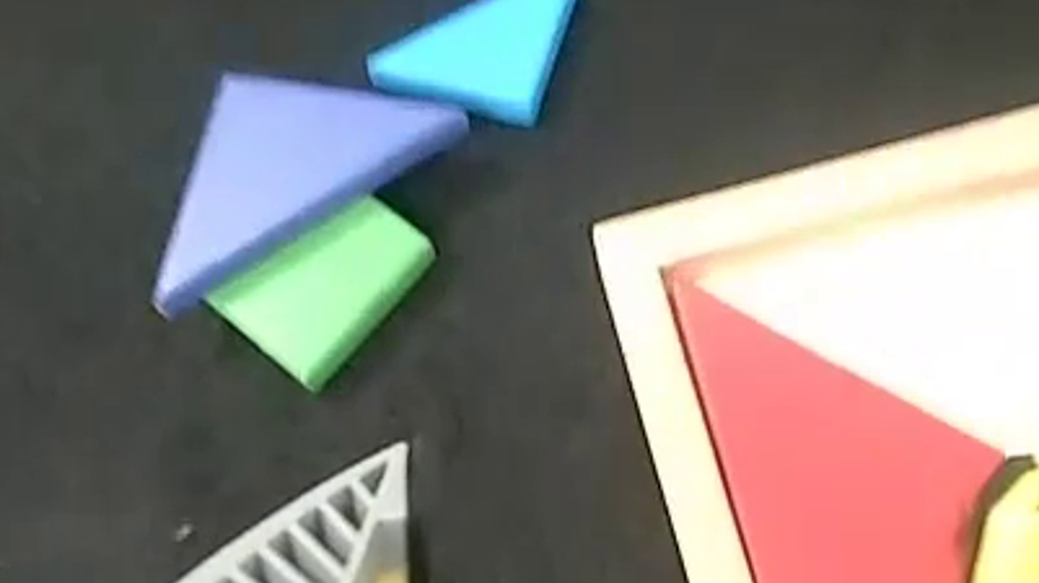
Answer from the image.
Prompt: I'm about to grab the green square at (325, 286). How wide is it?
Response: 0.023 meters

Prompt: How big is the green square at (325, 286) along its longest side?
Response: 0.035 meters

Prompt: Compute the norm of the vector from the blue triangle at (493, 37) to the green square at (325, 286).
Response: 0.057 meters

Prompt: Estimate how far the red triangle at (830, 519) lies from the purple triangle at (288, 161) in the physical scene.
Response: 0.111 meters

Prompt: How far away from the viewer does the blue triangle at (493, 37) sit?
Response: 0.223 meters

